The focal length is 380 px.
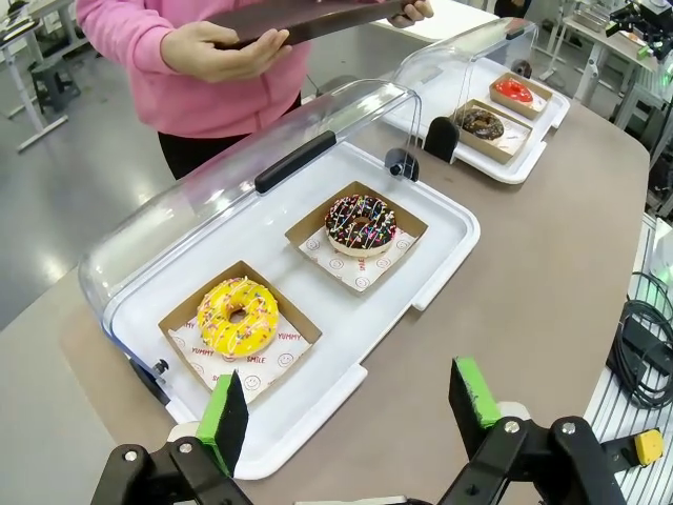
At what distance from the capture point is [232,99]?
2.117ft

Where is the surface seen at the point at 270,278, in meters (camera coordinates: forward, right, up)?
(0.477, -0.082, -0.026)

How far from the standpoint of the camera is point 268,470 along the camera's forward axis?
1.070ft

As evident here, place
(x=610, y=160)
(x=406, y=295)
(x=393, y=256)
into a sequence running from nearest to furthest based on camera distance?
(x=406, y=295), (x=393, y=256), (x=610, y=160)

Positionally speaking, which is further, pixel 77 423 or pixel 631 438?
pixel 77 423

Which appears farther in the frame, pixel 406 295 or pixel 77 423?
pixel 77 423

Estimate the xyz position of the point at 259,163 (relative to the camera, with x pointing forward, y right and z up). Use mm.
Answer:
(334, -70, 86)

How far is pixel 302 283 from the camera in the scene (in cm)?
47.4

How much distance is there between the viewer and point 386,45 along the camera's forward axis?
9.234 ft

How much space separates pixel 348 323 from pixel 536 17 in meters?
4.505

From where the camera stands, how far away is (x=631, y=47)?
1.434 meters

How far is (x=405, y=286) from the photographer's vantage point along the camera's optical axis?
0.473 metres

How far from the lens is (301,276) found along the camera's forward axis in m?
0.480

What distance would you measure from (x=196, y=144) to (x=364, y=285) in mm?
495

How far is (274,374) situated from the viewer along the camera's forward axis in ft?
1.324

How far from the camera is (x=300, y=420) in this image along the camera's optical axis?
1.224ft

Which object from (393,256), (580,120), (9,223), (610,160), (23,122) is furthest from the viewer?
(23,122)

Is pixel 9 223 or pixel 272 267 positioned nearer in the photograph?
pixel 272 267

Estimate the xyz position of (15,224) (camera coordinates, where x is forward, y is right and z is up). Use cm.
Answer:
(168.7, -191.4, 20.0)

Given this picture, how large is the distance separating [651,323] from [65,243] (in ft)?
7.620

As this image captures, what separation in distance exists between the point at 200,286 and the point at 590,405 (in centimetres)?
65.3

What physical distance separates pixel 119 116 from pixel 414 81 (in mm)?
2523

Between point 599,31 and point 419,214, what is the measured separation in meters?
2.034
